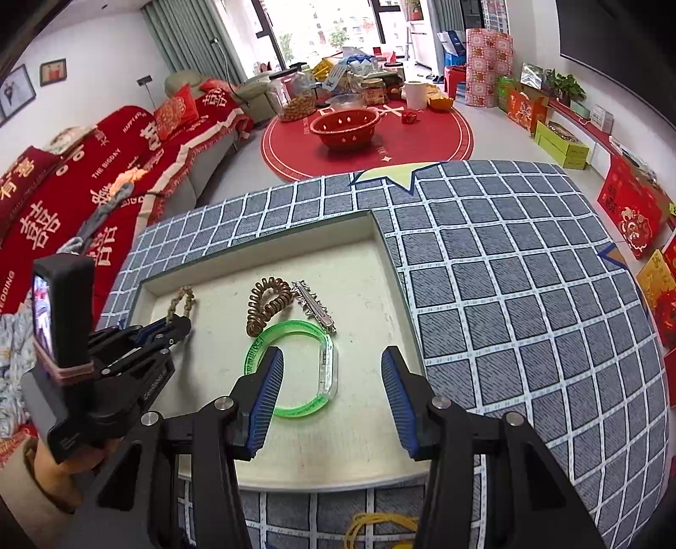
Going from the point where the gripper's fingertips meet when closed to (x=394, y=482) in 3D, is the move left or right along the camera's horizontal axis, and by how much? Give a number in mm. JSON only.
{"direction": "right", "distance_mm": 33}

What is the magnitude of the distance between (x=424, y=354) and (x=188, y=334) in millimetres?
223

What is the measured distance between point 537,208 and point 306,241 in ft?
0.887

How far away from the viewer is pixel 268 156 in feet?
2.277

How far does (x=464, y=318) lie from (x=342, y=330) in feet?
0.321

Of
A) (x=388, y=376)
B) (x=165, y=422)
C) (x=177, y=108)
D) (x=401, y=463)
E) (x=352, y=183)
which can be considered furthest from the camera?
(x=177, y=108)

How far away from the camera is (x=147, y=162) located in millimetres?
1207

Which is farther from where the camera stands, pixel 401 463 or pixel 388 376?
pixel 401 463

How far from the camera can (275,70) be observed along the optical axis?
2984mm

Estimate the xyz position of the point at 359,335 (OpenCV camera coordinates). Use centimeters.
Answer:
(2.2, 3.6, 19.8)

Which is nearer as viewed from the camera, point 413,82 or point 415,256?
point 415,256

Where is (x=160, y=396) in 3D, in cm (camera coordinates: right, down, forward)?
(-17.1, 10.8, 20.3)

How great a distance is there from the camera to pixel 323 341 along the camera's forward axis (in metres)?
0.192

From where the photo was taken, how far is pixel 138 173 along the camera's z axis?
39.42 inches

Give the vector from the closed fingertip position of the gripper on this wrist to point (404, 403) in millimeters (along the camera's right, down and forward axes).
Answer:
(25, 4, -45)

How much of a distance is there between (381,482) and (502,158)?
1637 millimetres

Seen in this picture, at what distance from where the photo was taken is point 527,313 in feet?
0.557

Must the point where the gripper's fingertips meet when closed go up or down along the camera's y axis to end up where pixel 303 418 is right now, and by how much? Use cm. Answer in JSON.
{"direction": "down", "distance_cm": 5.7}

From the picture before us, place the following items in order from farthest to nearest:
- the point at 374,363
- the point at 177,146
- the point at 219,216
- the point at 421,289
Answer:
the point at 177,146 > the point at 219,216 > the point at 421,289 > the point at 374,363

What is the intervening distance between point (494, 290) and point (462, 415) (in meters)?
0.160

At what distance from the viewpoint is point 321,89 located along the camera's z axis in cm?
84.8

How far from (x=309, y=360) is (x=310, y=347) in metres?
0.011

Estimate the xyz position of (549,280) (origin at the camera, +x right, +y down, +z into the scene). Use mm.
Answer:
(201, -8, 177)

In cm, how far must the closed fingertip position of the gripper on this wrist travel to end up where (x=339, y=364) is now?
6.3

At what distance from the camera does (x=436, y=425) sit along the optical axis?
70mm

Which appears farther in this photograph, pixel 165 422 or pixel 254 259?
pixel 254 259

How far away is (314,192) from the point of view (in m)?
0.323
